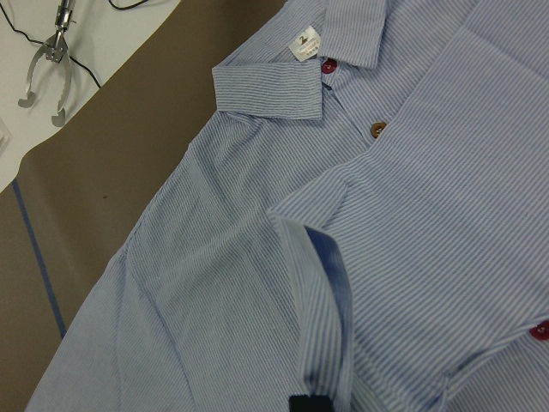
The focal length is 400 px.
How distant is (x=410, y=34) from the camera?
30.2 cm

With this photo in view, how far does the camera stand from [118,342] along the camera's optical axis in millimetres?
393

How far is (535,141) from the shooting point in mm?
257

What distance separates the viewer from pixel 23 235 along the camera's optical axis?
1.576 ft

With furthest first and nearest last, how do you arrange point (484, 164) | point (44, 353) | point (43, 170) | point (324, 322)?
point (43, 170) > point (44, 353) > point (484, 164) > point (324, 322)

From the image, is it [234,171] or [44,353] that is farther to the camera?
[44,353]

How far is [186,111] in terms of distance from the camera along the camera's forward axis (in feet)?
1.293

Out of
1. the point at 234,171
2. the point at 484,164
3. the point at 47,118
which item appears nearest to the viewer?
the point at 484,164

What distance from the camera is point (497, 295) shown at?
0.832 ft

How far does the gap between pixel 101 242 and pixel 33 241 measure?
11.3cm

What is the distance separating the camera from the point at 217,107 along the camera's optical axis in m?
0.369

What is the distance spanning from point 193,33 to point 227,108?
0.101 metres

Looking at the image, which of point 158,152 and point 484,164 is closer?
point 484,164

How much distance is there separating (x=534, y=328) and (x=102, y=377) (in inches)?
14.91

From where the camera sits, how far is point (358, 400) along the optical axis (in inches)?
10.53

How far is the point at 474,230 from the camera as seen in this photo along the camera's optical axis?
265 mm

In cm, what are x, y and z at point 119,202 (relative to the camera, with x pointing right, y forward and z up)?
(-16.4, 41.8, 0.3)

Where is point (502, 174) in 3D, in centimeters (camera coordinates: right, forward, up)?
(15.0, 26.2, 2.0)

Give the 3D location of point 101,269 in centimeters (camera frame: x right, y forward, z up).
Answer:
(-18.3, 41.7, -6.8)

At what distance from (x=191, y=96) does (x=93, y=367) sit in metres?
0.292

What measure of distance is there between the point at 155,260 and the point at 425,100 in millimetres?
279

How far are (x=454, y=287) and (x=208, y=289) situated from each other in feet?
0.661

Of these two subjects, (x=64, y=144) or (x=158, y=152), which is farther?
(x=64, y=144)
